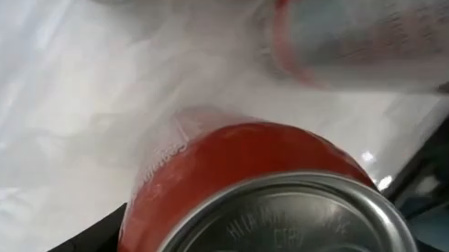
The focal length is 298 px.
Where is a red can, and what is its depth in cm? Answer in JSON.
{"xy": [252, 224], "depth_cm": 6.1}
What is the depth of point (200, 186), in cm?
6.2
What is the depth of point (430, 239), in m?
0.17
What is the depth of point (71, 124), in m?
0.17
